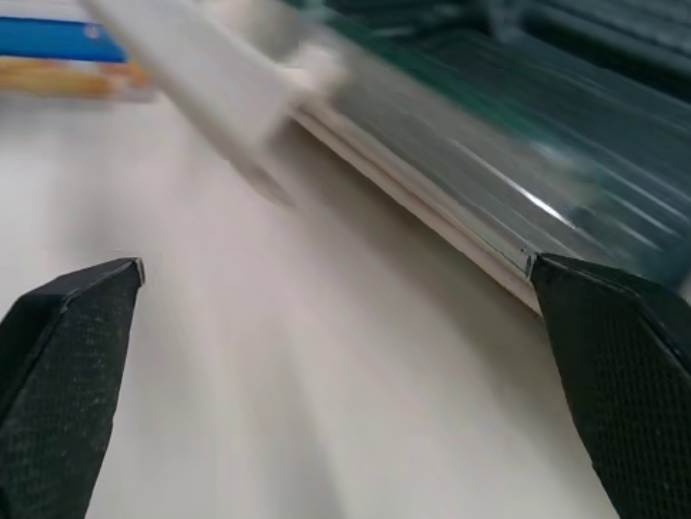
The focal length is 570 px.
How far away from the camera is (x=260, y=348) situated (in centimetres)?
22.9

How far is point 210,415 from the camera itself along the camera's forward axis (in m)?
0.203

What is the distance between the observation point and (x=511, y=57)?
1.305ft

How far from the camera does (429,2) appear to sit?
367 millimetres

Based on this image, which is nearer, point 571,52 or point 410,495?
point 410,495

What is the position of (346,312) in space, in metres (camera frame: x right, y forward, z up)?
(0.000, 0.249, -0.023)

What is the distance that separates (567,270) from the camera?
9.3 centimetres

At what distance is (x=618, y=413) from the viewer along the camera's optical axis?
78 millimetres

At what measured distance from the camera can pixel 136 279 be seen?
104mm

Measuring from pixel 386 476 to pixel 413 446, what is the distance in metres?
0.016

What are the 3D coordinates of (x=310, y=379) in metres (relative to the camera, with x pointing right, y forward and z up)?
(-0.014, 0.220, -0.046)

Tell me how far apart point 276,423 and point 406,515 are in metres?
0.053

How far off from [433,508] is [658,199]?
19.2cm

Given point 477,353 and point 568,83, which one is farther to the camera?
point 568,83

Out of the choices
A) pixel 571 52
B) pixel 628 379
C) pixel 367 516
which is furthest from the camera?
pixel 571 52

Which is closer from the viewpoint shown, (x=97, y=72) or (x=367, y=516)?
(x=367, y=516)

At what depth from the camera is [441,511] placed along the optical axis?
185 mm

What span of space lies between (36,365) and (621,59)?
409mm

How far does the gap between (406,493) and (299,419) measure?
0.044 meters

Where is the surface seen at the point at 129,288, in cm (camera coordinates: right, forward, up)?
(-3.8, 9.7, -0.5)

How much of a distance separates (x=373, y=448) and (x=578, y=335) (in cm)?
12.7

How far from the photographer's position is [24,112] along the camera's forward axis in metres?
0.340

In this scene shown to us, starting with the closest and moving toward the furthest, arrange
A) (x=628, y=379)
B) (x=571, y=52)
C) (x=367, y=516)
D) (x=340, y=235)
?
(x=628, y=379), (x=367, y=516), (x=340, y=235), (x=571, y=52)
